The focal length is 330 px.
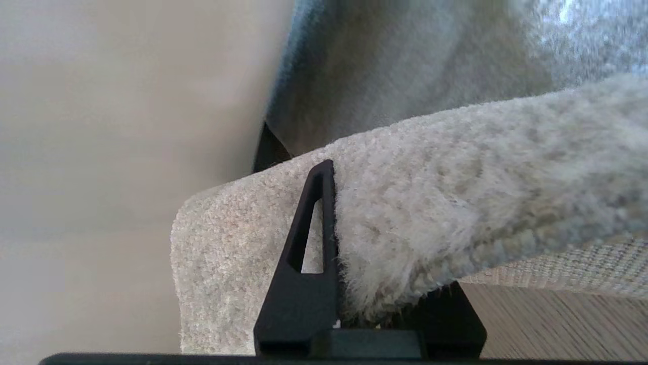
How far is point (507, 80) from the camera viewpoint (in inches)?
11.99

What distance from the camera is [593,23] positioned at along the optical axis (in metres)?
0.262

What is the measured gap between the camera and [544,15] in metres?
0.284

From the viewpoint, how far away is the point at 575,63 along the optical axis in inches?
10.61

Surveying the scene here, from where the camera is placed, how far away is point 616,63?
0.252 meters

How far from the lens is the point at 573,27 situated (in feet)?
0.887

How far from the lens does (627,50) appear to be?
248mm

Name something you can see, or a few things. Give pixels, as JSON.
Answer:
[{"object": "plush pale rug", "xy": [455, 192]}]

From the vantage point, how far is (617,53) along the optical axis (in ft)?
0.825
